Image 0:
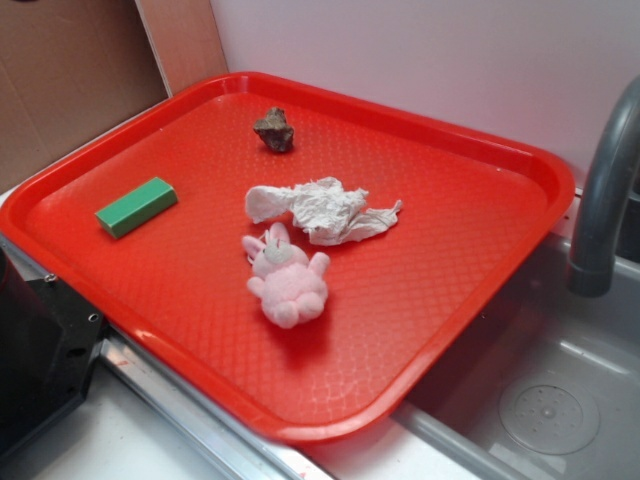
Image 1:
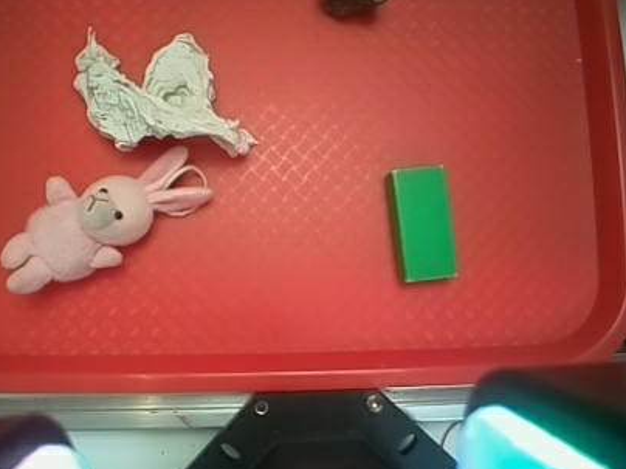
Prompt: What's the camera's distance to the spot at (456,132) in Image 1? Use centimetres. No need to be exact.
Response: About 30 cm.

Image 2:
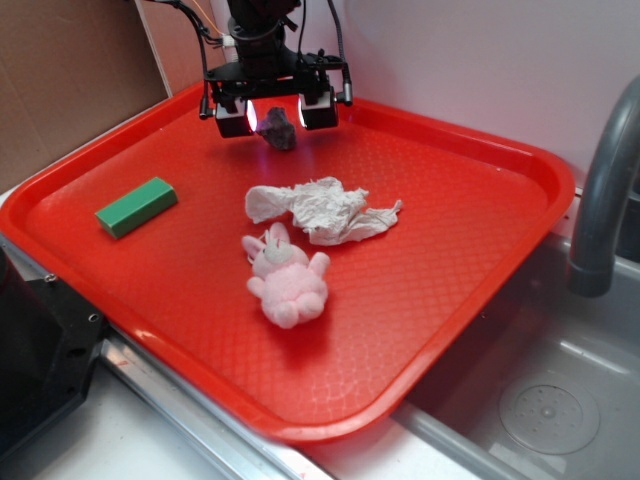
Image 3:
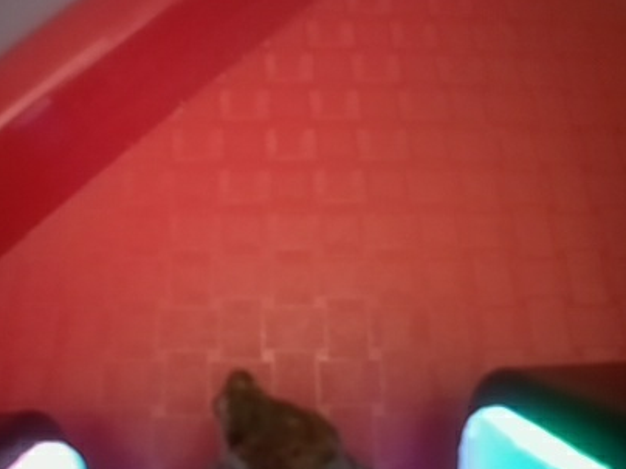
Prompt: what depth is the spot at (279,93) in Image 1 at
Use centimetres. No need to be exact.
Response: About 30 cm.

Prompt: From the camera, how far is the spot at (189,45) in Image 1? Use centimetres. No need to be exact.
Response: About 28 cm.

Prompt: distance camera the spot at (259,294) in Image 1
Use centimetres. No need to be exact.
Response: About 28 cm.

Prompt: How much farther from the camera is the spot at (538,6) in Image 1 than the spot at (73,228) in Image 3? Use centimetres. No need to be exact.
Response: 23 cm.

